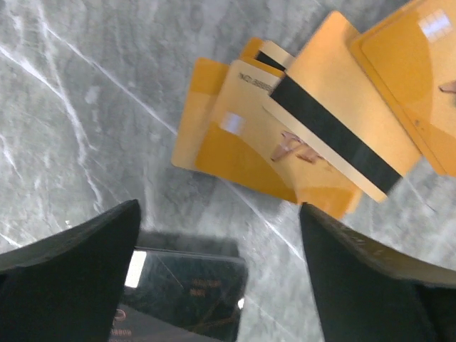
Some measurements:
- Which direction, left or right as seen in the image, should the gold card at pixel [254, 153] be nudged to get it closer to the orange-gold card at pixel [325, 102]?
Options: left | right
- right
- Tap the gold card at pixel [254, 153] on its side nearest the orange-gold card at pixel [325, 102]. Does it scoot right or left as the camera sees it?
Options: left | right
- left
